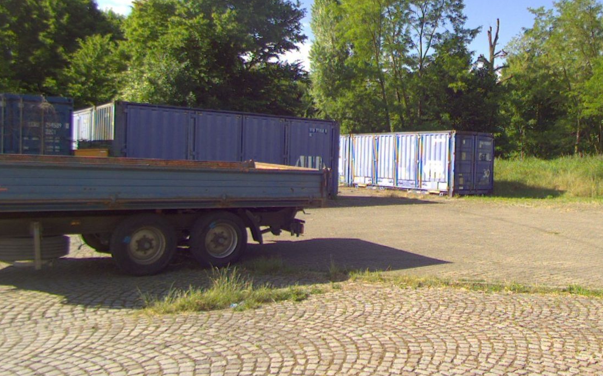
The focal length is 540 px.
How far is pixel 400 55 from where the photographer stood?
36.6 meters

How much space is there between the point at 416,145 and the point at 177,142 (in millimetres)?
11096

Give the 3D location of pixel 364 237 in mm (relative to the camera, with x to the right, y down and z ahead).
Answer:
(1151, 854, 9708)

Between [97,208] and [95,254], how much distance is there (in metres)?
0.77

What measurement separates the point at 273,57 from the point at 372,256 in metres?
26.2

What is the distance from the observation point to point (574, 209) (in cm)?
1492

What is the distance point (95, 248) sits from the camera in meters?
8.61

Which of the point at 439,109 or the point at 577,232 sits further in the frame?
the point at 439,109

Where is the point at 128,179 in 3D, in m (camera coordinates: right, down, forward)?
(-2.05, -0.11, 6.79)

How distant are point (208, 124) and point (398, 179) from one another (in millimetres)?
10628

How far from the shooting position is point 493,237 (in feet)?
33.0

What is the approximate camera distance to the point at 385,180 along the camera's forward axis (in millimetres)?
24778

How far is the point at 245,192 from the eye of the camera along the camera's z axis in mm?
7599

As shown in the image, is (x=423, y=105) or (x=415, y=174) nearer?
(x=415, y=174)

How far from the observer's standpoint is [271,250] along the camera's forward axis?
844cm

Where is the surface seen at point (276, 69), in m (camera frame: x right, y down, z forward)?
(-1.42, -6.91, 32.71)

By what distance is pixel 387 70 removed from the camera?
139ft

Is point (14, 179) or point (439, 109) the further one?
point (439, 109)

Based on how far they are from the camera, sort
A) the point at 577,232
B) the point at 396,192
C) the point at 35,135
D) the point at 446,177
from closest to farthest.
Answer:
1. the point at 577,232
2. the point at 35,135
3. the point at 396,192
4. the point at 446,177

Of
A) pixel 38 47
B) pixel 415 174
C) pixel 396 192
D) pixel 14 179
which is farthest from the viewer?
pixel 38 47

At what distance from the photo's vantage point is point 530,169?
79.1ft

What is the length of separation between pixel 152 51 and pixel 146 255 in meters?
26.0

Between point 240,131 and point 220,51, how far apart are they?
19.2 metres
